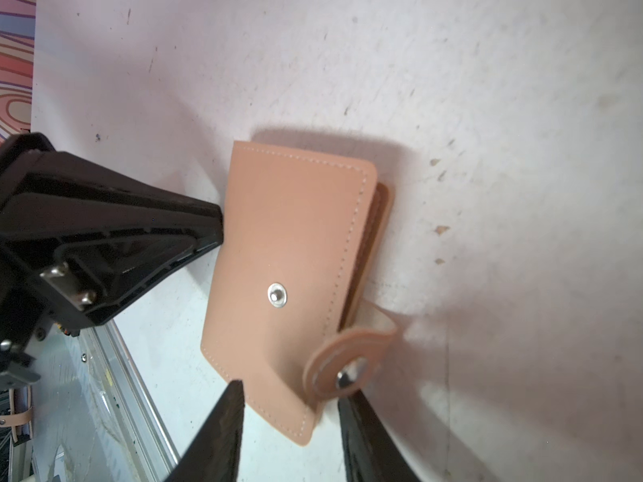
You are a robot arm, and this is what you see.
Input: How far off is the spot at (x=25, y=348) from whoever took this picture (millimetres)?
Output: 104
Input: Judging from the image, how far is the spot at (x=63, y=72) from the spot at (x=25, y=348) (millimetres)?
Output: 345
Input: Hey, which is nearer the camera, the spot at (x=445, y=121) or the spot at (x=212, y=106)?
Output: spot at (x=445, y=121)
